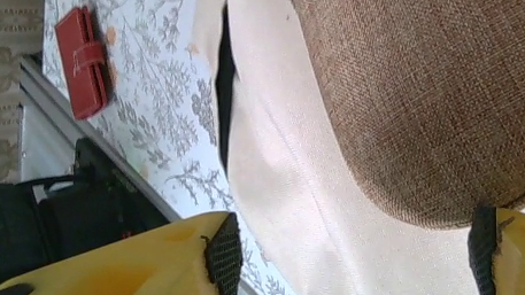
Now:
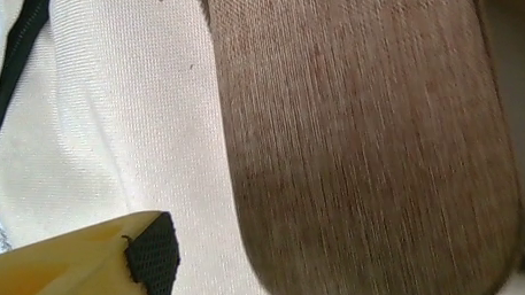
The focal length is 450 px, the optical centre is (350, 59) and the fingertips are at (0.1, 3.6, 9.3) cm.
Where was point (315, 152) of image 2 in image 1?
[367, 66]
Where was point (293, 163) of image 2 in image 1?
[354, 77]
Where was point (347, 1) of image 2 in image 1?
out of view
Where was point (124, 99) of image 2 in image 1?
[285, 102]
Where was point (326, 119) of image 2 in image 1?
[371, 40]
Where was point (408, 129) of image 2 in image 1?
[431, 21]
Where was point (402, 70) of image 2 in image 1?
out of view
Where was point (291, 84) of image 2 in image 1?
[343, 23]
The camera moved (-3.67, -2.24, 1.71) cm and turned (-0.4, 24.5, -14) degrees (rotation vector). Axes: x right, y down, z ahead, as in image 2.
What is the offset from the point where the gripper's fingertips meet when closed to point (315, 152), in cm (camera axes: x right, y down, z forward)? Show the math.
Same point in image 1: (367, 66)
Lens distortion: small
Without the rotation = (367, 66) rotated by (0.4, -24.5, 14) degrees = (165, 42)
Shift in x = 165 - 315 = -150 px
Pixels from centre = 165 - 350 = -185 px
Depth = (focal length · move right - pixels from centre · move ahead) / shift = (450 · (-3.67) - (-185) · 1.71) / (-150) = (-1651.5 - (-316.35)) / (-150) = -1335.15 / (-150) = 8.9 cm
Right of the camera = (x - centre x) · depth / focal length = (315 - 350) · 8.9 / 450 = -0.7 cm
Down from the camera = (y - centre y) · depth / focal length = (152 - 59) · 8.9 / 450 = 1.8 cm
Offset = (right, down, depth) - fingertips = (-0.7, 1.8, 8.9) - (0.1, 3.6, 9.3) = (-0.8, -1.8, -0.4) cm
Between the fingers? maybe
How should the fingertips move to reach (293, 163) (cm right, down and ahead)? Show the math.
Same point in image 1: (354, 77)
Lens distortion: small
Without the rotation = (354, 77) rotated by (0.4, -24.5, 14) degrees = (147, 51)
Shift in x = 147 - 293 = -146 px
Pixels from centre = 147 - 350 = -203 px
Depth = (focal length · move right - pixels from centre · move ahead) / shift = (450 · (-3.67) - (-203) · 1.71) / (-146) = (-1651.5 - (-347.13)) / (-146) = -1304.37 / (-146) = 8.9 cm
Right of the camera = (x - centre x) · depth / focal length = (293 - 350) · 8.9 / 450 = -1.1 cm
Down from the camera = (y - centre y) · depth / focal length = (163 - 59) · 8.9 / 450 = 2.1 cm
Offset = (right, down, depth) - fingertips = (-1.1, 2.1, 8.9) - (0.1, 3.6, 9.3) = (-1.2, -1.5, -0.4) cm
Between the fingers? maybe
